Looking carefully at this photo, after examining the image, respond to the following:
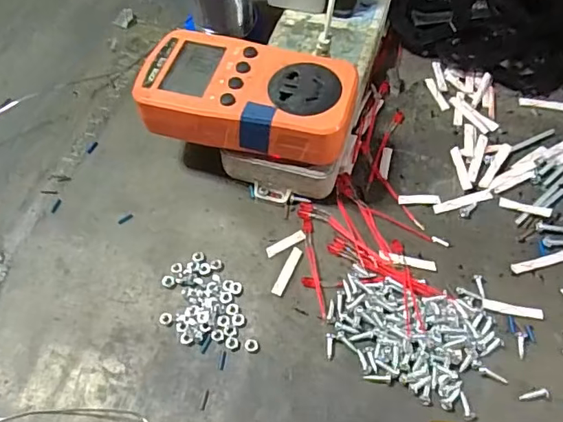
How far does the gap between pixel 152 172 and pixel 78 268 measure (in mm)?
84

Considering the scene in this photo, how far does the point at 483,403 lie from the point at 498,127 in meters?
0.198

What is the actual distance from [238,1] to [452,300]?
29.2 cm

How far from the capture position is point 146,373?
0.886ft

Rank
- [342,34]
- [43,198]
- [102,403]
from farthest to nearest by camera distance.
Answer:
[342,34] → [43,198] → [102,403]

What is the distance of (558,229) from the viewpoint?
1.028 ft

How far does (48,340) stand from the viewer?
0.281 metres

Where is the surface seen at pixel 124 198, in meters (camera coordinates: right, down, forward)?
(-0.107, -0.009, 0.336)

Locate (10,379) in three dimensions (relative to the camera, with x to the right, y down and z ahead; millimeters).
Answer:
(-149, 93, 269)

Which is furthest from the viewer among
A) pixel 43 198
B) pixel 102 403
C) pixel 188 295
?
pixel 43 198

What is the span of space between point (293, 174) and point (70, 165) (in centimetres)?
16.5

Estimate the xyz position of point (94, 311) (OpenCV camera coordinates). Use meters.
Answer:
(-0.111, 0.059, 0.292)

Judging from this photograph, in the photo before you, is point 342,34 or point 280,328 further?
point 342,34

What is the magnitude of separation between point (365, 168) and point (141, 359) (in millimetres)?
188

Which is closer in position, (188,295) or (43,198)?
(188,295)

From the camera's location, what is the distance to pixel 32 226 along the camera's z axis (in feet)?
1.070

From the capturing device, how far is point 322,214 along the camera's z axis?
0.322 metres

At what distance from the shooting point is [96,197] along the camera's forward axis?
0.337 m

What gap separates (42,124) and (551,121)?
382 millimetres

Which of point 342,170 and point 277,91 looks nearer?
point 277,91

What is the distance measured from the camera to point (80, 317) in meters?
0.289

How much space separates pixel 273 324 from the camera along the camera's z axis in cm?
28.3

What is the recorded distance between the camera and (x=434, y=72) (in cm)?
40.0
